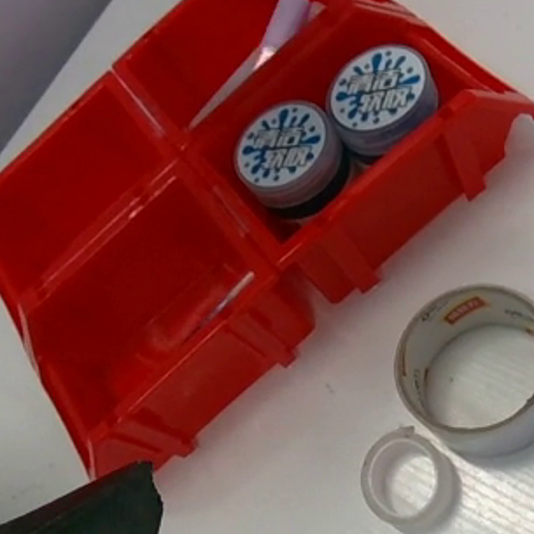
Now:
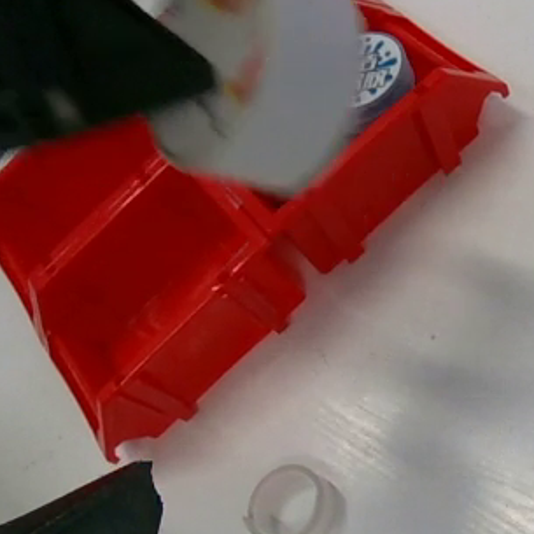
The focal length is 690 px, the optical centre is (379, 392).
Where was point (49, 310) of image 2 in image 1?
[40, 335]
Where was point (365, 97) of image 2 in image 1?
[384, 117]
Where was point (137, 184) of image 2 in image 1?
[135, 204]
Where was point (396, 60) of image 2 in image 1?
[419, 77]
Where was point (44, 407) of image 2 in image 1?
[35, 431]
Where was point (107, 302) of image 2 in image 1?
[103, 324]
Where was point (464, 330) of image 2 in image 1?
[484, 370]
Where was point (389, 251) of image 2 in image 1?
[404, 280]
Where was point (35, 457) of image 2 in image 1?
[24, 486]
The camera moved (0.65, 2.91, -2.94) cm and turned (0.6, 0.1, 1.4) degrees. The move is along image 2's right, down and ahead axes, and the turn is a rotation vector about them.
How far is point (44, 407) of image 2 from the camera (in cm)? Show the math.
Same point in image 1: (35, 431)
Lens distortion: small
With the camera's turn undone = (35, 431) rotated by (-0.6, -0.1, -1.4) degrees = (34, 447)
Parallax in y = 447 − 407 = 40 px
Pixels from centre = 447 − 392 = 55 px
Depth = (focal length × move down − pixels from centre × move ahead) ÷ parallax = (690 × 2.91 − 55 × (-2.94)) ÷ 40 = (2007.9 − (-161.7)) ÷ 40 = 2169.6 ÷ 40 = 54.2 cm
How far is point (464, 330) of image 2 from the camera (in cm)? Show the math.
Same point in image 1: (484, 370)
Lens distortion: small
With the camera's turn undone = (484, 370) rotated by (-0.6, -0.1, -1.4) degrees = (482, 375)
Parallax in y = 375 − 330 = 45 px
Pixels from centre = 375 − 392 = -17 px
Depth = (focal length × move down − pixels from centre × move ahead) ÷ parallax = (690 × 2.91 − (-17) × (-2.94)) ÷ 45 = (2007.9 − 49.98) ÷ 45 = 1957.92 ÷ 45 = 43.5 cm
